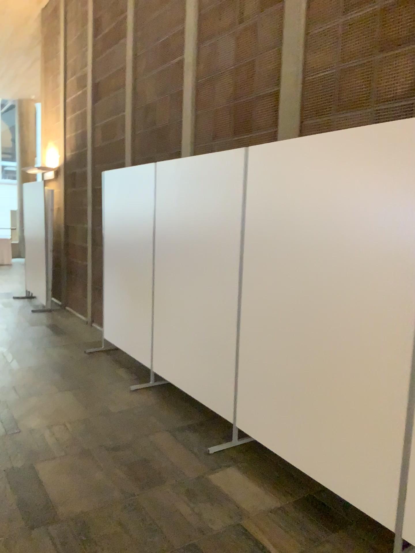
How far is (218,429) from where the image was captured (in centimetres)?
321

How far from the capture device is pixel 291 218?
8.27ft

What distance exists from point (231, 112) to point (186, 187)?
634 millimetres

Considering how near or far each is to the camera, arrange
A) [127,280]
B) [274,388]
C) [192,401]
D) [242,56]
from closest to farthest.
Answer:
[274,388] < [242,56] < [192,401] < [127,280]

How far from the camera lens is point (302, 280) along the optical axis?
2469 millimetres

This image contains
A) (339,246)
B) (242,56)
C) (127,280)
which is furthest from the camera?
(127,280)

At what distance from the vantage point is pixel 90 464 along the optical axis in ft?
9.02

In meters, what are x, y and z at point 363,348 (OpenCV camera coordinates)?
(0.72, 0.34, 2.15)

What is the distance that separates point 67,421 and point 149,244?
5.14ft

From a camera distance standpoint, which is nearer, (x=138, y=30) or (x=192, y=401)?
(x=192, y=401)

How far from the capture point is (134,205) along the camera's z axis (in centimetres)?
427

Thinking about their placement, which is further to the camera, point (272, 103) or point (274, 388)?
point (272, 103)

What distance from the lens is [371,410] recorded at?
2.12 meters

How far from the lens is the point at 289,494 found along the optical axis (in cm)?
251

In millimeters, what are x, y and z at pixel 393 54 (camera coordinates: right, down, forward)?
(897, -1072, 2244)

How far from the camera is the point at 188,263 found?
346cm

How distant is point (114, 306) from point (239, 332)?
2.23m

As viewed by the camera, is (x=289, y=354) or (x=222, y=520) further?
(x=289, y=354)

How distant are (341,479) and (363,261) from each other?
1.09 m

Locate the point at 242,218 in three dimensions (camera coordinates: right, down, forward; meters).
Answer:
(0.21, -0.35, 2.88)

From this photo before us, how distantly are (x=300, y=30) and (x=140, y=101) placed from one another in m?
2.25

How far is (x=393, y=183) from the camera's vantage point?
1.99 metres

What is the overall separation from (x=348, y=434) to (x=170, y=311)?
1.84 meters
